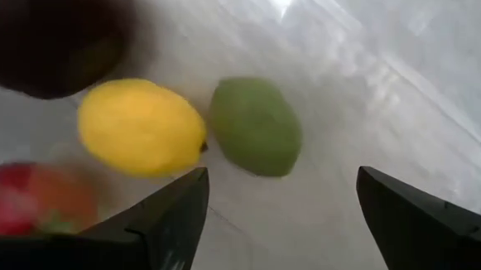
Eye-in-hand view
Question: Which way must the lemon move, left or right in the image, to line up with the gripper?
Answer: right

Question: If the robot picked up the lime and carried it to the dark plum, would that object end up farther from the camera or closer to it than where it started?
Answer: closer

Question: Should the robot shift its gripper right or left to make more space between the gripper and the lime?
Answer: right

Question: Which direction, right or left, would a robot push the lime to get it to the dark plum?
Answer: left

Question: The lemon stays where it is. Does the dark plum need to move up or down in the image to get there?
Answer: down

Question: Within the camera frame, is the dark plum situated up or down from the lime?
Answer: up

